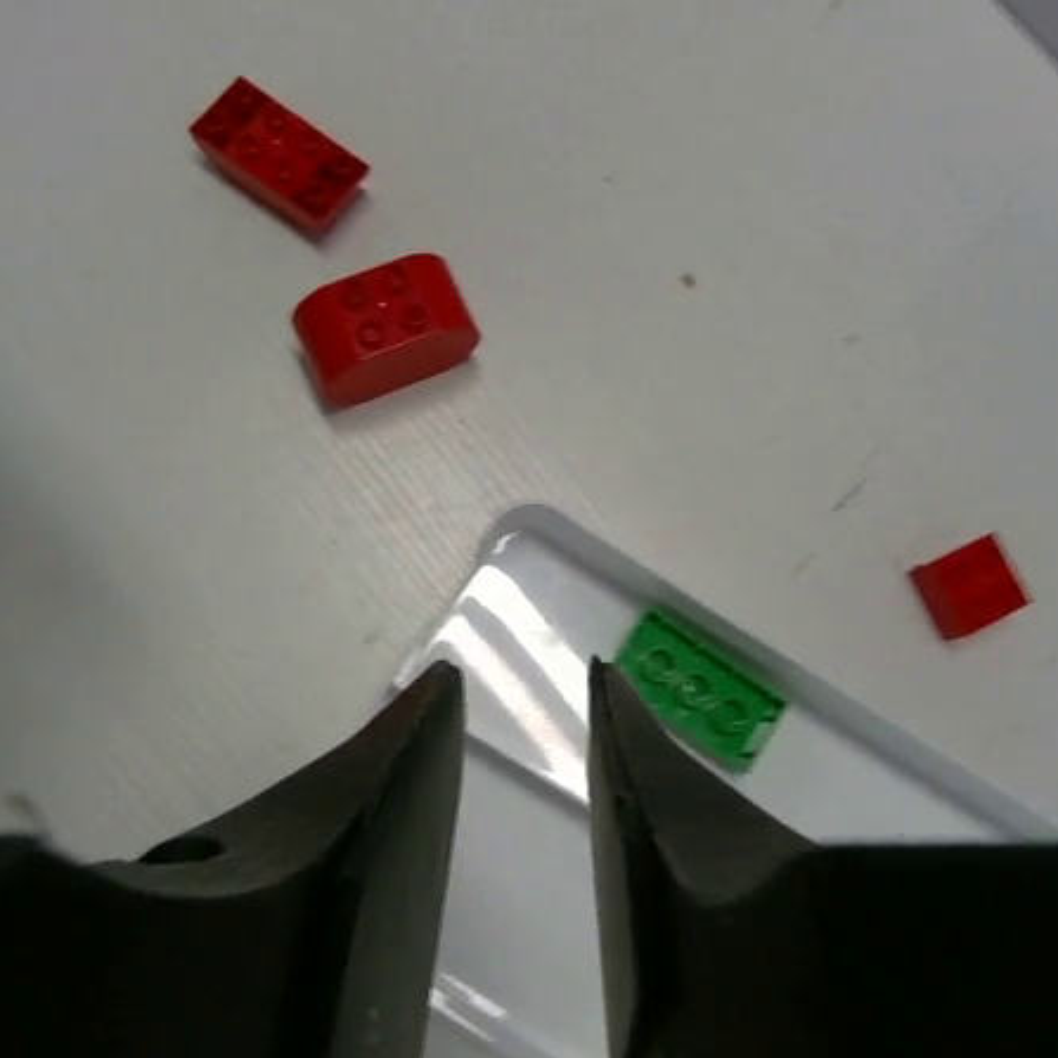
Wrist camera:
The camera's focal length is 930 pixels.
Input: Which is it in the photo: is the small red studded plastic brick at (x=382, y=330) up or down from the white tray at (x=550, y=597)?
Output: up
Input: Is the width of the small red studded plastic brick at (x=382, y=330) over 3 cm? Answer yes or no.
Output: yes
Input: Looking from the green lego at (x=701, y=697) in the image, is the small red studded plastic brick at (x=382, y=330) up or down?
Output: up
Input: Moving the small red studded plastic brick at (x=382, y=330) horizontally to reach the green lego at (x=701, y=697): right or left?
Output: right
Input: Getting the white tray at (x=550, y=597) to the small red studded plastic brick at (x=382, y=330) means moving it which way on screen, right or left?
Output: left
